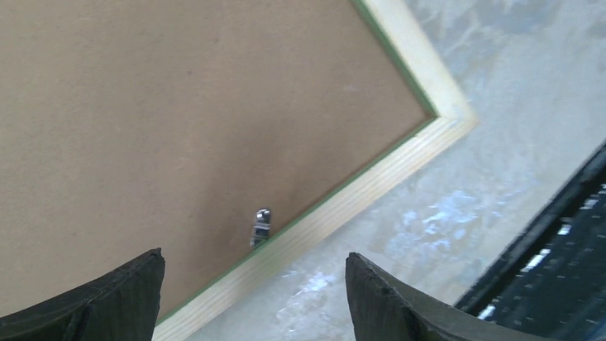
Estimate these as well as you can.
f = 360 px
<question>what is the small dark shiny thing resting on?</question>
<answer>the brown board with the pale rim</answer>
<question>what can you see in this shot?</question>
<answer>a brown board or tray with a pale wooden rim, a small dark shiny object on it, a mottled grey surface, a black item at the right edge and two dark gripper fingers.</answer>
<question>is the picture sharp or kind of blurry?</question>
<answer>kind of blurry</answer>
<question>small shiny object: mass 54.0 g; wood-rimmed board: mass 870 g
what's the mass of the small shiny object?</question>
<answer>54.0 g</answer>
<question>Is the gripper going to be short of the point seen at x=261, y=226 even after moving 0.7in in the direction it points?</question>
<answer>Yes.</answer>
